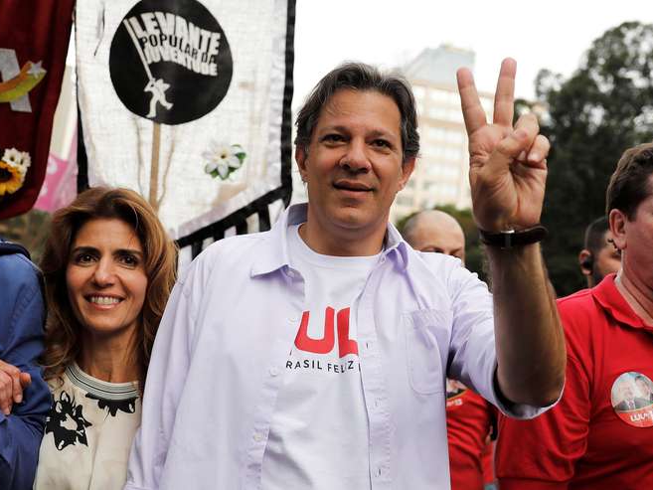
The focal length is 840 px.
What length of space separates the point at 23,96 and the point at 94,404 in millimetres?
1664

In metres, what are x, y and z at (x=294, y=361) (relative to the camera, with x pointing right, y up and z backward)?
(-0.08, -0.30, -2.13)

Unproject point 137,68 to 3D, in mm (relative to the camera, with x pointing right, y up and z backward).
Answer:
(-842, 789, -3712)

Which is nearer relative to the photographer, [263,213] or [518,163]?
[518,163]

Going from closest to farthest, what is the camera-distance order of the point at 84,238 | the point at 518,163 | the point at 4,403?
the point at 518,163 → the point at 4,403 → the point at 84,238

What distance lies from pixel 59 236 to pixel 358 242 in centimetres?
113

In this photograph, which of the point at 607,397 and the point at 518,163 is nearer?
the point at 518,163

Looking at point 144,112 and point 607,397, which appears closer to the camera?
point 607,397

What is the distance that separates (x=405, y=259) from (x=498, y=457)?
2.49 ft

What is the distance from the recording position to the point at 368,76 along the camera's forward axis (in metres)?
2.37

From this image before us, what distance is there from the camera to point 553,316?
72.2 inches

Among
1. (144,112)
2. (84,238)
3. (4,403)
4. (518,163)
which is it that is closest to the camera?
(518,163)

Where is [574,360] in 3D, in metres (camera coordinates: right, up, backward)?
(0.74, -0.35, -2.53)

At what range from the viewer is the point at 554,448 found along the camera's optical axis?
8.03ft

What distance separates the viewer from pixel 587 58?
90.8ft

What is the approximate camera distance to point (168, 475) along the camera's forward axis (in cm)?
213

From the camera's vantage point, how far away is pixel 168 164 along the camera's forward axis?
12.3 feet

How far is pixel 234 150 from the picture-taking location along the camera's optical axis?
3.80 metres

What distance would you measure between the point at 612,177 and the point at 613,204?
0.46ft

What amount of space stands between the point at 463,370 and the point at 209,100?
2.09 m

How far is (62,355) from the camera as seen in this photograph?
270 centimetres

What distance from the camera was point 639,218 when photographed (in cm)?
274

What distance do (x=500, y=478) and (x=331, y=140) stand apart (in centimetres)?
117
